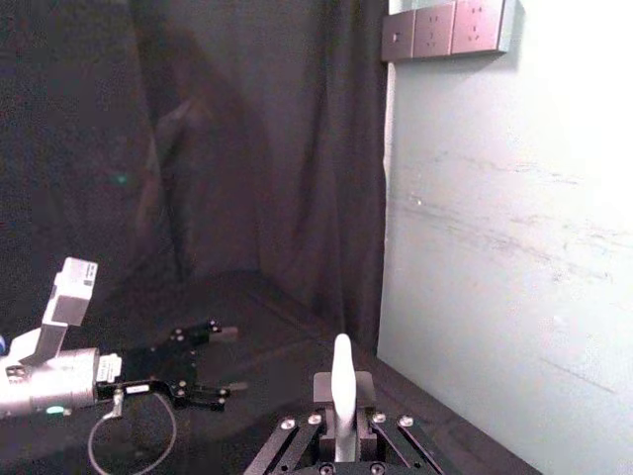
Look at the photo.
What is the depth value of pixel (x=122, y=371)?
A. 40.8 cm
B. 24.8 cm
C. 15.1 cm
A
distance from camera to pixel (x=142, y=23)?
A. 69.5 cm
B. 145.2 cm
A
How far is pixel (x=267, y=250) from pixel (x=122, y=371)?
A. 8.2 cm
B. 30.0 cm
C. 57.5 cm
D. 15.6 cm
C
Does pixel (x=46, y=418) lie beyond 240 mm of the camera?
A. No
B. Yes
B
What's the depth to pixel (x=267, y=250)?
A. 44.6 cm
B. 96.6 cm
B
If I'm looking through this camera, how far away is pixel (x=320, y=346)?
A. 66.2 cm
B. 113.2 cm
A
